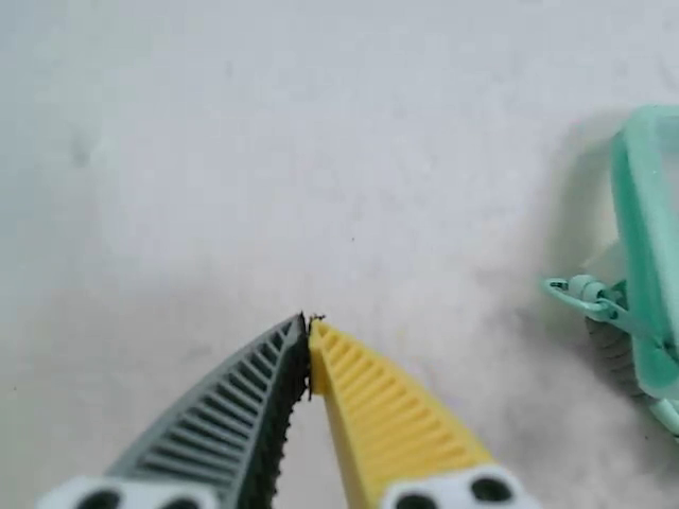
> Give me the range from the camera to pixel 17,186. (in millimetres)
234 millimetres.
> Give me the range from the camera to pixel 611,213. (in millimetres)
209 millimetres.
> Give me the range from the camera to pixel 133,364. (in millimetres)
204 millimetres.
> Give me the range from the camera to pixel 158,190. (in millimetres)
227 millimetres.
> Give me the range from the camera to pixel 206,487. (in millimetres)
76 millimetres.
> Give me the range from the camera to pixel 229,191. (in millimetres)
224 millimetres.
